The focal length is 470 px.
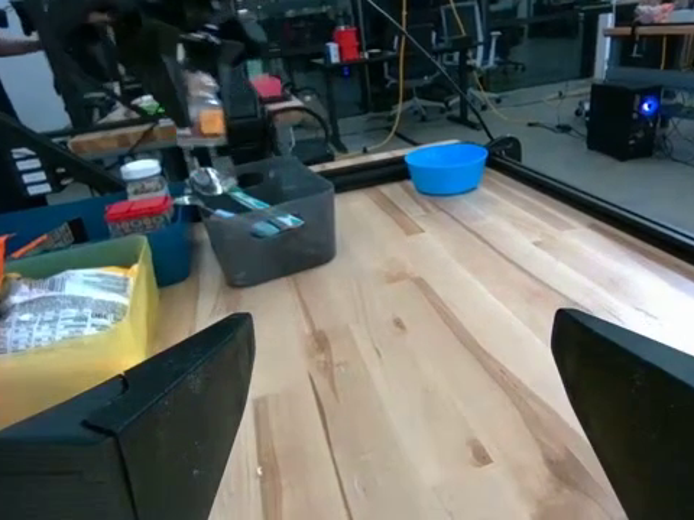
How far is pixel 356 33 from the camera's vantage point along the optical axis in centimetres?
356.0

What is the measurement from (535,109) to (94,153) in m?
3.900

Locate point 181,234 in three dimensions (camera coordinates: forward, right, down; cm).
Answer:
(52.2, -17.9, -2.8)

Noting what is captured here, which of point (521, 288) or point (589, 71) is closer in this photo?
point (521, 288)

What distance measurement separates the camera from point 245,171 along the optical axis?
2.152 feet

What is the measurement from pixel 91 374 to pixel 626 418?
33.7cm

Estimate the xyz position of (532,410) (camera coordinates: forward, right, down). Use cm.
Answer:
(29.8, 12.0, 9.7)

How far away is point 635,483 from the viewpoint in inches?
3.32

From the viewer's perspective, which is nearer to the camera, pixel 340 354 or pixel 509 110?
pixel 340 354

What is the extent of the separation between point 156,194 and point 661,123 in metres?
3.452

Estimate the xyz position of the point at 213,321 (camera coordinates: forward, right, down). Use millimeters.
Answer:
(447, -124, 57)

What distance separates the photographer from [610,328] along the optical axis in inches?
3.79

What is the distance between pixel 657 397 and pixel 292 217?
0.424 metres

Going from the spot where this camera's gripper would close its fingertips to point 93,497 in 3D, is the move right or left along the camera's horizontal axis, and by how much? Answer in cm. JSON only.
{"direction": "left", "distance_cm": 4.5}

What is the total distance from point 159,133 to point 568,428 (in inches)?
63.97

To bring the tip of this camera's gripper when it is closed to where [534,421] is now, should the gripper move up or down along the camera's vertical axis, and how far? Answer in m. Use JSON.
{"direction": "down", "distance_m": 0.083}

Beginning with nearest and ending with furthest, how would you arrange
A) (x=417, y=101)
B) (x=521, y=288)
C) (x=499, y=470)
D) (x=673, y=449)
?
1. (x=673, y=449)
2. (x=499, y=470)
3. (x=521, y=288)
4. (x=417, y=101)

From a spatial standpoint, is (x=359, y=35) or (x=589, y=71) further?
(x=589, y=71)

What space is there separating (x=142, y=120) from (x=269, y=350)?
5.266ft

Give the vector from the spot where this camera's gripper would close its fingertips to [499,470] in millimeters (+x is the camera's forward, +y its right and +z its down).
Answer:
(154, 71, 101)

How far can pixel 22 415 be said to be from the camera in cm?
33.2

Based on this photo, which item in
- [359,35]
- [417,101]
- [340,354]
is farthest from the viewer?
[417,101]

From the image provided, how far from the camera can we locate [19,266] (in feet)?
1.523

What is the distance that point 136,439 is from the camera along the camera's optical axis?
0.207 ft

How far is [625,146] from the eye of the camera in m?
2.993

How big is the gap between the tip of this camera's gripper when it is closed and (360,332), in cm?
29.3

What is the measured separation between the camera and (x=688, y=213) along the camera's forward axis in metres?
2.299
